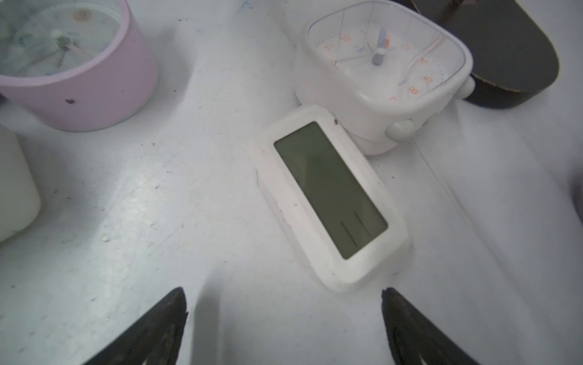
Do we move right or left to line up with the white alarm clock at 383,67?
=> Right
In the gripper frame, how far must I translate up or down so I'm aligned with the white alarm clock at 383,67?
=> 9.1 centimeters up
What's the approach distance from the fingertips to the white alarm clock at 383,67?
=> 8.2 centimeters
